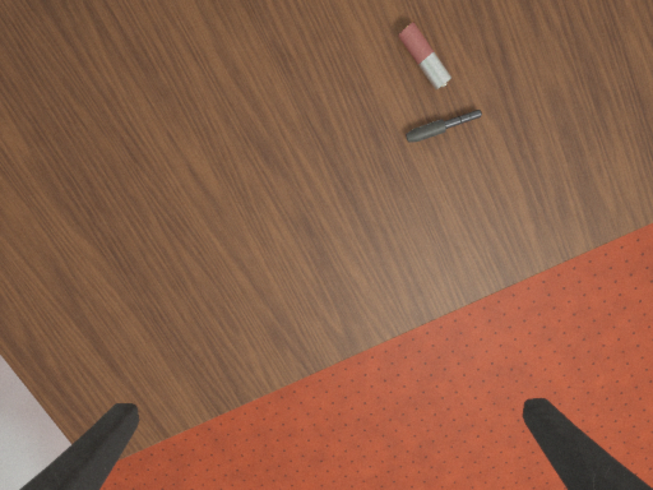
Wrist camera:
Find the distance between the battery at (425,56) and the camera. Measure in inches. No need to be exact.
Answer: 11in
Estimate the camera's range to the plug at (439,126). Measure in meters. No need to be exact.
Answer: 0.31m
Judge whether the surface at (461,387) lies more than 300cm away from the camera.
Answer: nope
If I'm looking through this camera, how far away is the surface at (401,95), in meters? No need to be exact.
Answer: 0.31m
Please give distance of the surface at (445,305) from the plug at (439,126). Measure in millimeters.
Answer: 157mm
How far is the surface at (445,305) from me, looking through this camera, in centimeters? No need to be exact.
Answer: 36cm
